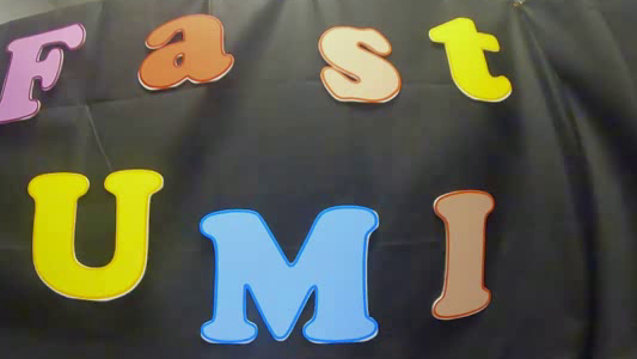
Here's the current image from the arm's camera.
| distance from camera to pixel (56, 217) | 65 cm. |
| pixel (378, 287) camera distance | 71 cm. |
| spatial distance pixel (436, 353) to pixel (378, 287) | 21 cm. |
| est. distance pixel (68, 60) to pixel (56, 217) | 45 cm. |
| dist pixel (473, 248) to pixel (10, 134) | 105 cm. |
